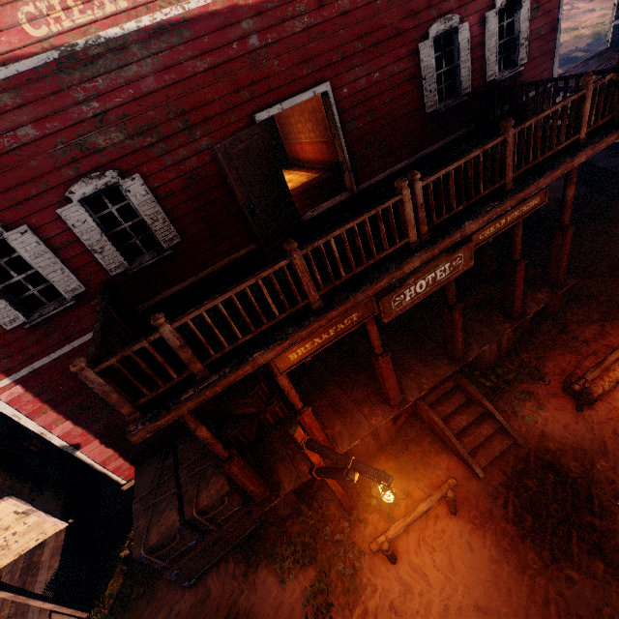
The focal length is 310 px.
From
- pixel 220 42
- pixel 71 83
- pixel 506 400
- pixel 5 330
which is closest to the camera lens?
pixel 71 83

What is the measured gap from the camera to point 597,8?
29.5m

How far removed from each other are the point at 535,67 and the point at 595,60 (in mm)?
7666

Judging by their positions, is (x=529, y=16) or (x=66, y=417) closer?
(x=66, y=417)

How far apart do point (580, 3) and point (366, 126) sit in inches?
1873

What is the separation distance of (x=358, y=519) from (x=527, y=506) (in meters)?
3.29

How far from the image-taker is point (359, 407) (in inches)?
299

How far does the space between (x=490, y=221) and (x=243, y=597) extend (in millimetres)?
8736

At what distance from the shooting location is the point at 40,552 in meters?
7.52

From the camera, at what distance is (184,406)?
4207 millimetres

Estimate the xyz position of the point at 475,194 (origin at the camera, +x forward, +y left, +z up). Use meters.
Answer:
(5.21, -2.79, 1.93)

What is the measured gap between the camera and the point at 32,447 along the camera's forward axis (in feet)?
35.3

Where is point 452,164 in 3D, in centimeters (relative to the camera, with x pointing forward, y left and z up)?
(468, -216, 218)

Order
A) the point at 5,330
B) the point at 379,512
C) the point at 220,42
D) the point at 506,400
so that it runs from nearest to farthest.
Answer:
the point at 220,42, the point at 5,330, the point at 379,512, the point at 506,400

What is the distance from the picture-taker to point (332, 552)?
20.9ft

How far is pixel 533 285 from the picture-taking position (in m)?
8.68

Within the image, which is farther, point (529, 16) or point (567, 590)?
point (529, 16)

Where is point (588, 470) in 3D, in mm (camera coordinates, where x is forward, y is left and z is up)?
(5992, -5402, -3118)

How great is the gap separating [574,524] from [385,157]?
8.36 metres

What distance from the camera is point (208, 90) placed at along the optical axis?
553 centimetres

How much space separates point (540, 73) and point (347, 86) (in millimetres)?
6250

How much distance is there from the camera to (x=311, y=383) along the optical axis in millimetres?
8703
